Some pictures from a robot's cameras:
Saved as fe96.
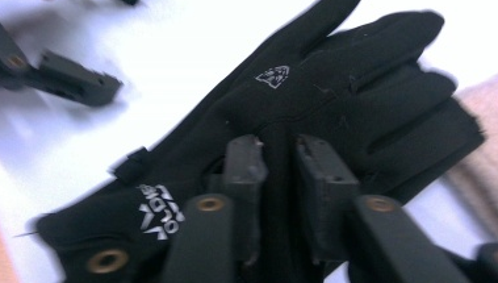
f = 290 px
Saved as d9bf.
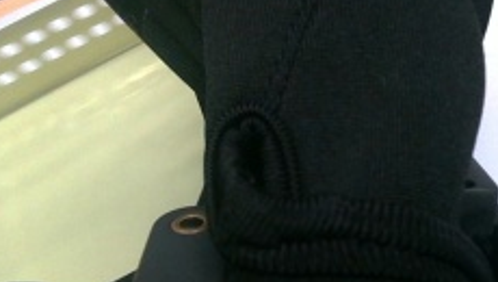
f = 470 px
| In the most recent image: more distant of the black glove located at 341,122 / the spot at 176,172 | spot at 176,172 |
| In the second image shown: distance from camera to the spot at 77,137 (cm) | 27.6 |
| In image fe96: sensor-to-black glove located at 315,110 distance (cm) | 11.4 |
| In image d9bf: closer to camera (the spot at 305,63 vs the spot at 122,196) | spot at 305,63 |
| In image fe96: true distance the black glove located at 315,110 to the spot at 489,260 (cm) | 7.2 |
